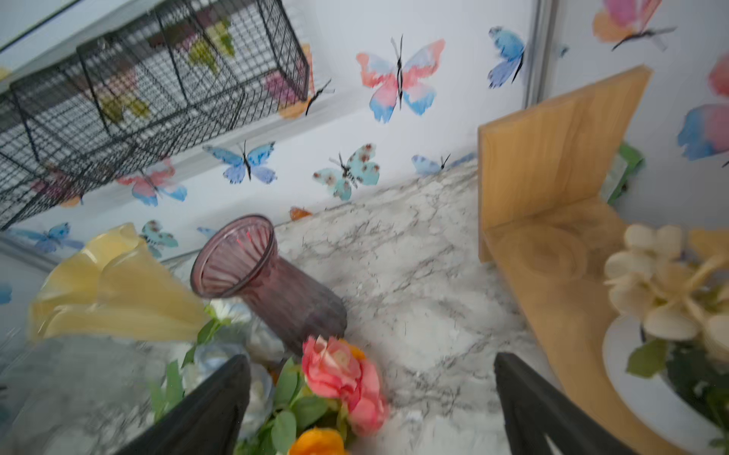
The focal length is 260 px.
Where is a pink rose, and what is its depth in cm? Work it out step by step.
Pixel: (339, 366)
Endpoints: (302, 366), (361, 368)
Size in the image = sqrt((361 - 302)^2 + (368 - 366)^2) = 59 px
True size: about 7.0 cm
Depth = focal length * true size / size in the image = 260 * 7.0 / 59 = 30.8 cm
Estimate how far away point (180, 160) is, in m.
0.517
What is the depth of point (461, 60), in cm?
43.7
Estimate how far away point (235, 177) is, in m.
0.547
